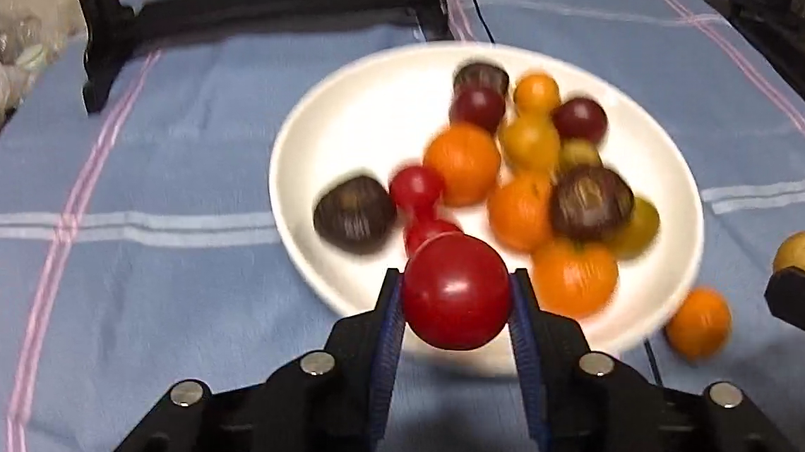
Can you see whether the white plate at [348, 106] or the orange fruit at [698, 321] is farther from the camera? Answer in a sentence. It would be the white plate.
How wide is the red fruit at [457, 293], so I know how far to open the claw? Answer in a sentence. It measures about 3 cm.
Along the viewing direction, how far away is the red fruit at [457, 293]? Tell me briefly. Roughly 10 cm.
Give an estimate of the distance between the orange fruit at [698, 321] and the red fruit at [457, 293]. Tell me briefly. About 15 cm apart.
